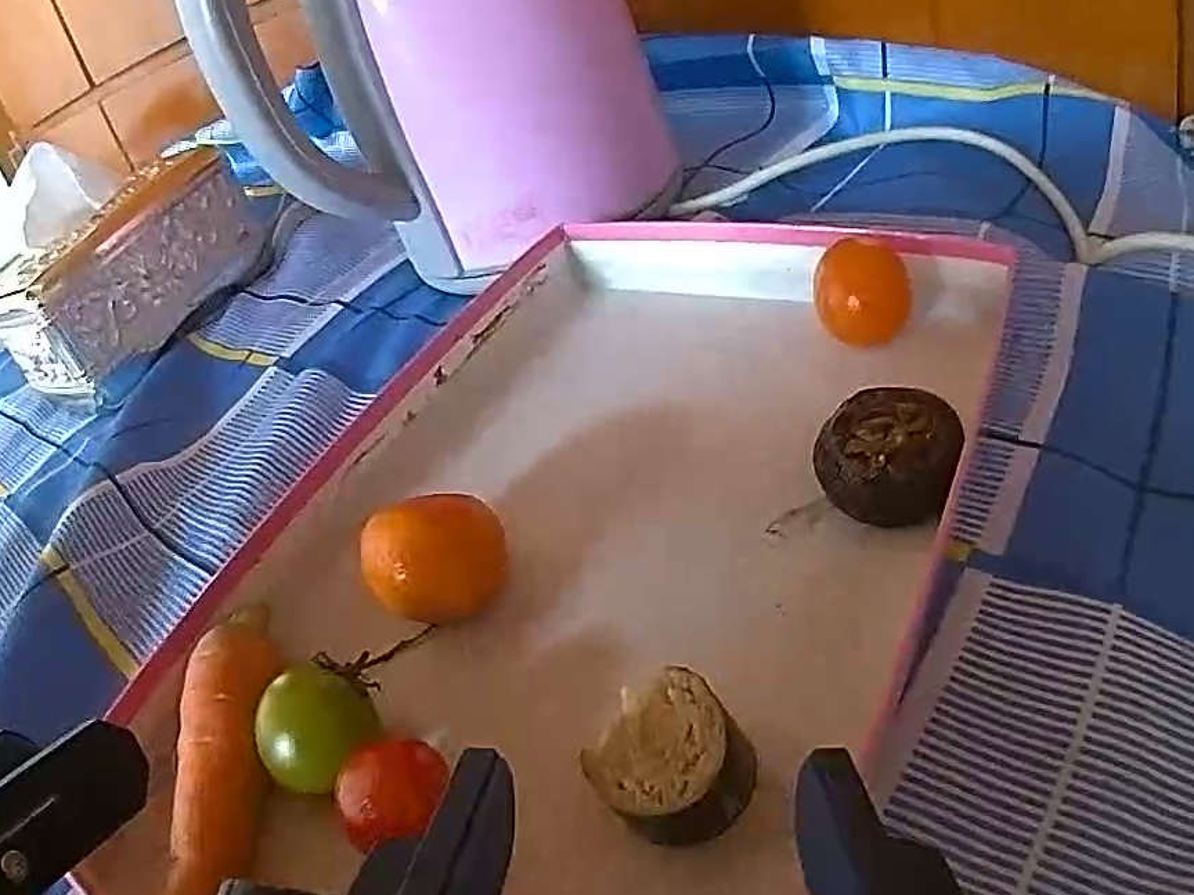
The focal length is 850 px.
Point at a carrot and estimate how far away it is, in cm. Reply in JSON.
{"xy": [222, 778], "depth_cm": 18.8}
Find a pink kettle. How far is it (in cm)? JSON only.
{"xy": [475, 35], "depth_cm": 29.2}
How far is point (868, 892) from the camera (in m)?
0.08
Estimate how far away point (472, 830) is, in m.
0.10
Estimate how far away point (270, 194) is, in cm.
58.0
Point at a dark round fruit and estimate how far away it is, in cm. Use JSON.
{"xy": [890, 447], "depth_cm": 21.3}
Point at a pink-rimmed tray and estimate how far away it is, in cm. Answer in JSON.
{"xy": [637, 397], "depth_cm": 28.8}
